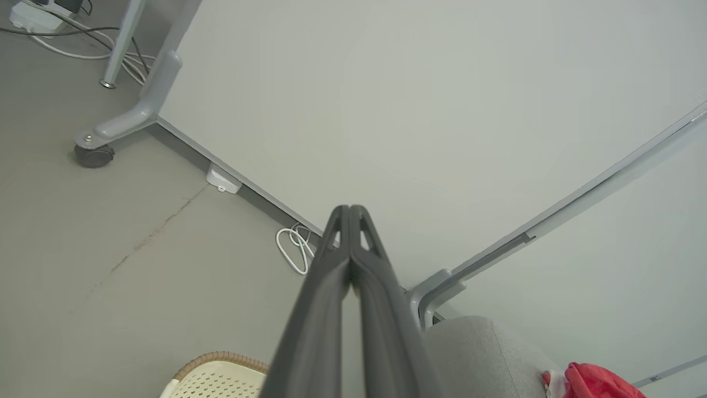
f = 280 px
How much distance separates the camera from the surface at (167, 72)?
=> 63.5 cm
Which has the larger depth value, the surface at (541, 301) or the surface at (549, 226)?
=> the surface at (541, 301)
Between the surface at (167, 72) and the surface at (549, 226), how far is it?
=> 107.5 cm
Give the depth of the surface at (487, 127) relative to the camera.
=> 65.9 cm
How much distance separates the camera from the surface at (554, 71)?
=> 58.4 cm
